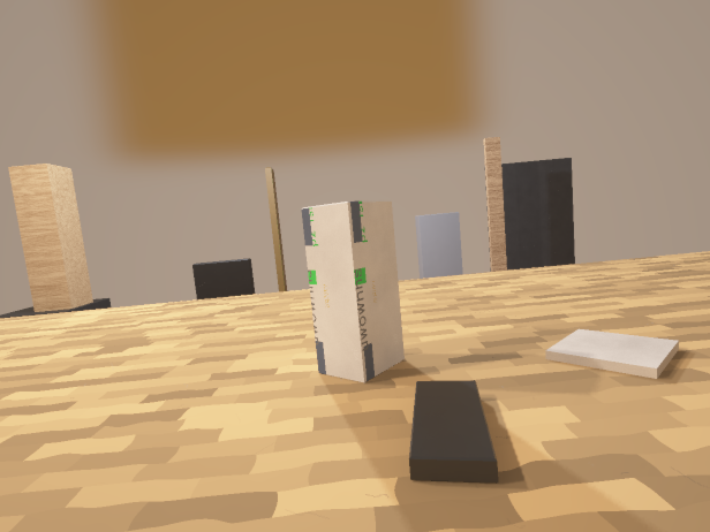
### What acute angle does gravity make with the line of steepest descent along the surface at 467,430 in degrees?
90

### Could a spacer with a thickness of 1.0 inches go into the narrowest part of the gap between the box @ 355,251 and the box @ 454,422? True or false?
true

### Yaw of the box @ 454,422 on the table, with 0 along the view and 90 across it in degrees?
11

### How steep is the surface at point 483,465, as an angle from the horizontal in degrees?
87

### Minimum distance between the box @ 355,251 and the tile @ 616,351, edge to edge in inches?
3.9

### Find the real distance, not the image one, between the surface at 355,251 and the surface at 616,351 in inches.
7.3

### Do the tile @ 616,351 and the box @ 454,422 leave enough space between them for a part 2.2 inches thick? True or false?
true

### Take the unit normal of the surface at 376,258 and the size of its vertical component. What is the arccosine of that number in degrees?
90

